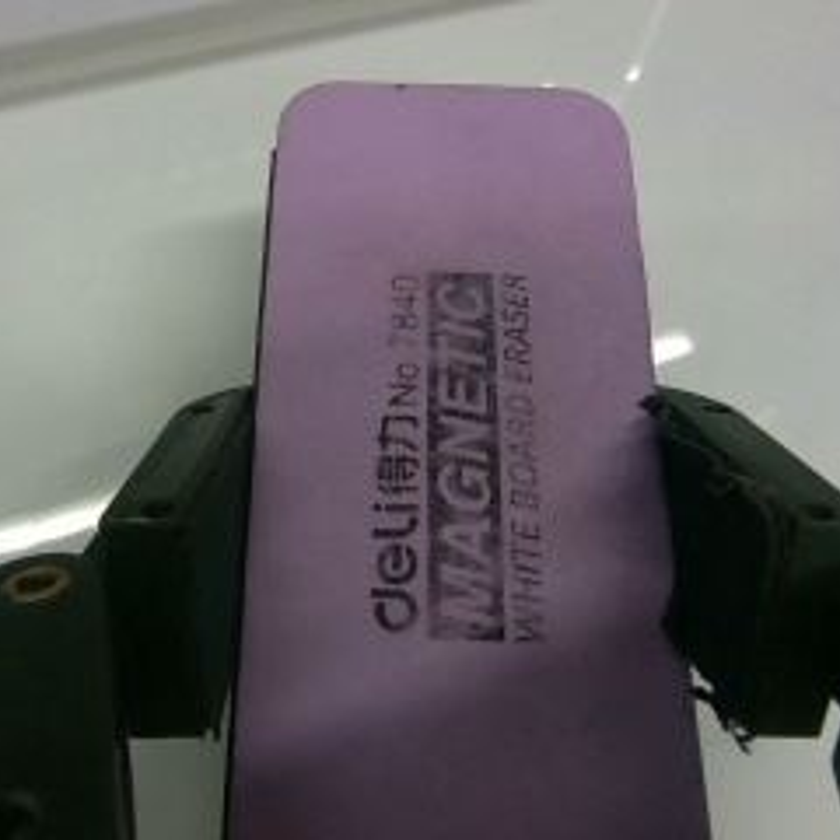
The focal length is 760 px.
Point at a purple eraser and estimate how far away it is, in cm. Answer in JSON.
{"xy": [463, 708], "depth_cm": 7.5}
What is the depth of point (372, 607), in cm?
7.9
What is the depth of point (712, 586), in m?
0.07
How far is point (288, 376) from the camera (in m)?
0.09
